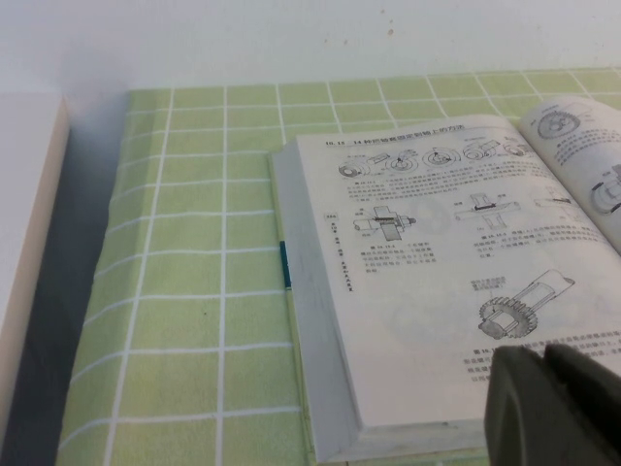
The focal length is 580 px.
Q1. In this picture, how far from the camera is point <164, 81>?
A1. About 0.593 m.

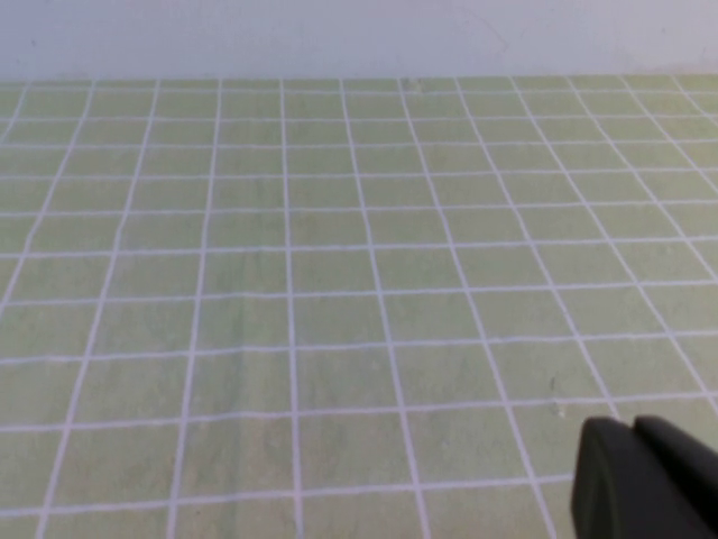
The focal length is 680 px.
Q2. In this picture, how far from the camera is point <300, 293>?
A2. About 0.366 m.

